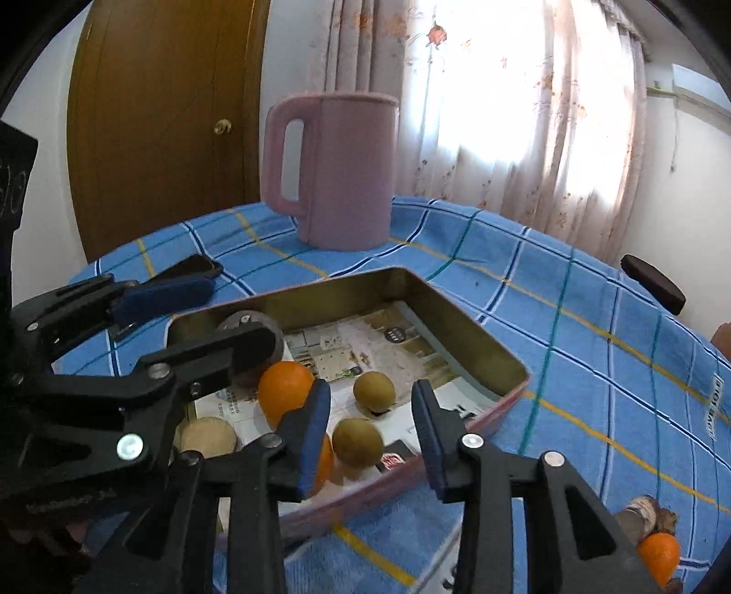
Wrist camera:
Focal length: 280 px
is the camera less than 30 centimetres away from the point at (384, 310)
yes
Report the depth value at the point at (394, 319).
The distance between the camera and the point at (394, 319) comes out to 24.5 centimetres.
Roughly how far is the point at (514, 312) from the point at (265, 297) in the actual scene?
The point at (265, 297) lies at a distance from the point at (514, 312) of about 24.7 centimetres.
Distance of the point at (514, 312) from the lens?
The camera is separated from the point at (514, 312) by 27.6 centimetres.
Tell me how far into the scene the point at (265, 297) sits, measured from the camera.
The range from the camera to the point at (265, 297) is 19.1 centimetres.
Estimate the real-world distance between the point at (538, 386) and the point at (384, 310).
The actual distance between the point at (538, 386) and the point at (384, 310) is close to 15.1 centimetres.
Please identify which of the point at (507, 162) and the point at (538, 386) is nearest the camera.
Of the point at (507, 162) and the point at (538, 386), the lower depth value goes to the point at (538, 386).
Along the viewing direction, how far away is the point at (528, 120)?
Looking through the camera, the point at (528, 120) is about 89.4 centimetres away.
